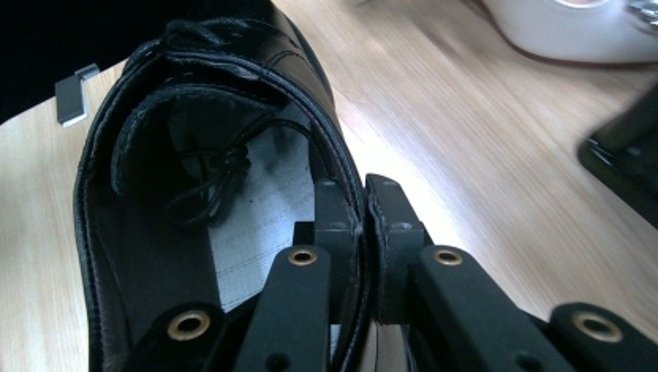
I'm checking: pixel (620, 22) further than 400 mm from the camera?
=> No
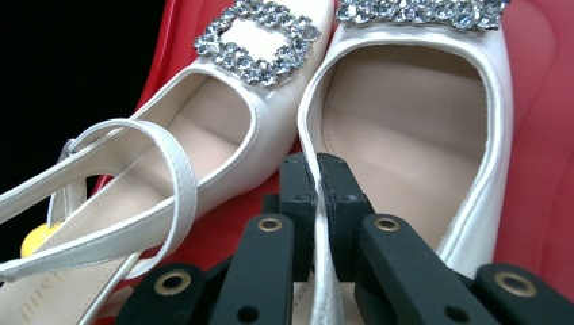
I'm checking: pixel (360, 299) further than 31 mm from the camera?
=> Yes
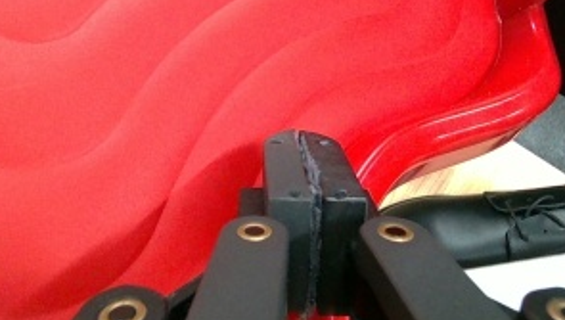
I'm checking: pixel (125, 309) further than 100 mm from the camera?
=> No
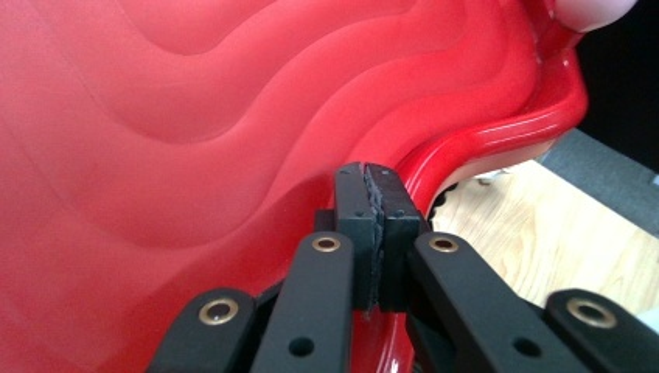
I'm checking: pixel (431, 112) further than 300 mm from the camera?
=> No
